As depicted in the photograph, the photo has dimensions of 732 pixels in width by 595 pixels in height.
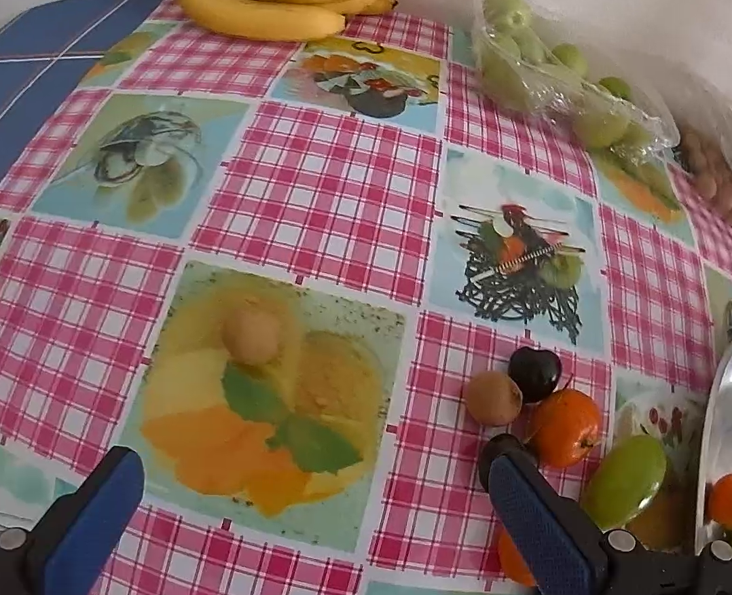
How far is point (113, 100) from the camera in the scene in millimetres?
246

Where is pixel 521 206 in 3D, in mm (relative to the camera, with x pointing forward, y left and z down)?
(255, -102, -60)

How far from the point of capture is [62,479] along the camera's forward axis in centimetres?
14.1

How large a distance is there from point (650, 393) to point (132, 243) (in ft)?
1.04

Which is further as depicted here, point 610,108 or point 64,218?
point 610,108

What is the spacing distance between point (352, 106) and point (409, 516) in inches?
9.89

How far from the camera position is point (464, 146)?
0.27m

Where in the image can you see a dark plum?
(535, 373)

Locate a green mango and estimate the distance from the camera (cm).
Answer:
(629,483), 15.8 cm

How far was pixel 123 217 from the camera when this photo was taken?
0.20m

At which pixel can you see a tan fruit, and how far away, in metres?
[493,398], 0.173 metres

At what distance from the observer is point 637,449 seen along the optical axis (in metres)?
0.17

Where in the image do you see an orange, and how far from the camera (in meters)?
(565, 427), 0.165 meters

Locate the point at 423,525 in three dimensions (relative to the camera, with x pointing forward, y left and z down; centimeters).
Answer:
(16.4, -2.8, 10.0)

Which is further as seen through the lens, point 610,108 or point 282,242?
point 610,108

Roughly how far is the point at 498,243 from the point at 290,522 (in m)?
0.19

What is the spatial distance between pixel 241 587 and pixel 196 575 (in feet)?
0.07

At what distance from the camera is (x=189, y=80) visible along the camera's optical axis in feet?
0.86

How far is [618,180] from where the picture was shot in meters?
0.29

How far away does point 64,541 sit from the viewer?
0.05 m

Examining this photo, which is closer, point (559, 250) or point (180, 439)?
point (180, 439)
